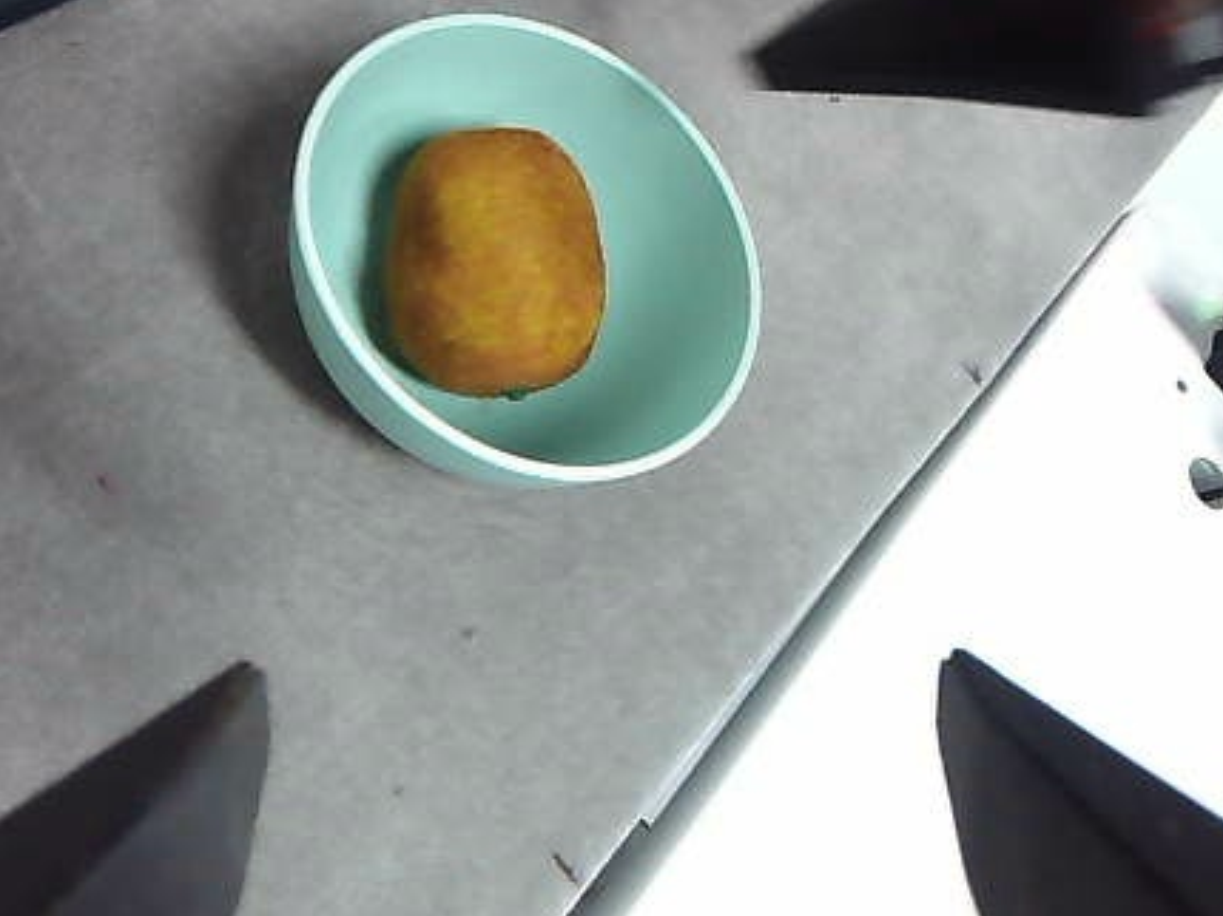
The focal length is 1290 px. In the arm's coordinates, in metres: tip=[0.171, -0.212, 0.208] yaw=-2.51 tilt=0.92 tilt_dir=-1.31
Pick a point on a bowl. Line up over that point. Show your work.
Bowl: pixel (658, 382)
Where the gripper would land: (239, 894)
Gap right in the image ~ 0.085 m
Gap up in the image ~ 0.123 m
Image right, in the arm's axes = (cos(yaw), sin(yaw)) = (cos(-2.51), sin(-2.51)) = (-0.807, -0.590)
Image up, in the arm's axes = (-sin(yaw), cos(yaw)) = (0.590, -0.807)
Move = gap right * image right + gap up * image up = 0.085 * (-0.807, -0.590) + 0.123 * (0.590, -0.807) = (0.004, -0.149) m
New position = tip + move = (0.171, -0.212) + (0.004, -0.149) = (0.175, -0.361) m
Distance to move = sqrt(0.004**2 + (-0.149)**2) = 0.149 m
Already lined up (within 0.02 m)? 0.149 >= 0.02, so no
